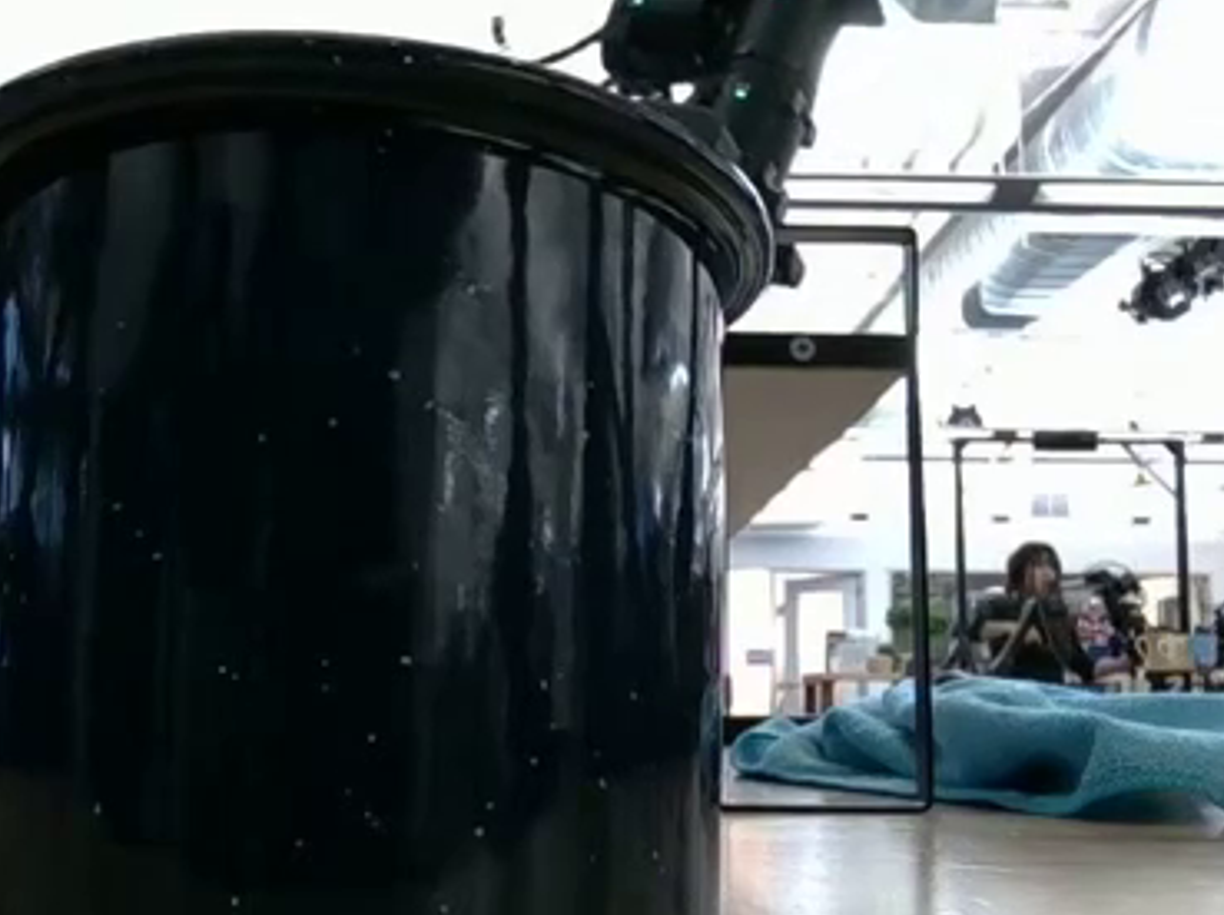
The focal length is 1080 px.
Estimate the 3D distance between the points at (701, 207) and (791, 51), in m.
0.105
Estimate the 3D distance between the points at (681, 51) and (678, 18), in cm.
1.7
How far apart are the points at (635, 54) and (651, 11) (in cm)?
2.6
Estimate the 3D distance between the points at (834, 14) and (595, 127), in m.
0.140
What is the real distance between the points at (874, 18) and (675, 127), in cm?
15.9
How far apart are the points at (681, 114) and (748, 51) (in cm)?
9.5
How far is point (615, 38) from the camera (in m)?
0.633
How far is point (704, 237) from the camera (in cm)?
56.8
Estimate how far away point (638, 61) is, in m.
0.637
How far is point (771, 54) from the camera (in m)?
0.576
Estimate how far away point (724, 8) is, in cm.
61.1
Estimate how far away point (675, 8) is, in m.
0.606
